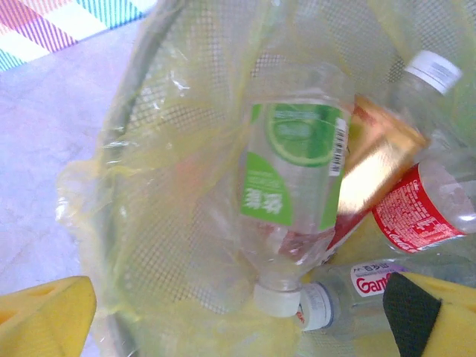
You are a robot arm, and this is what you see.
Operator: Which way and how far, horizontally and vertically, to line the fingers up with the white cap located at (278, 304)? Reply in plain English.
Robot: That's 0.027 m to the right and 0.085 m down.
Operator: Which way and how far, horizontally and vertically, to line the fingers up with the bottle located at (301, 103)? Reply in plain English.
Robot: 0.039 m to the right and 0.036 m up, roughly.
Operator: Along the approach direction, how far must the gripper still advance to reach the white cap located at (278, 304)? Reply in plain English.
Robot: That'd be 0.067 m.
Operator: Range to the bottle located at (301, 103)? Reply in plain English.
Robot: Estimated at 0.177 m.
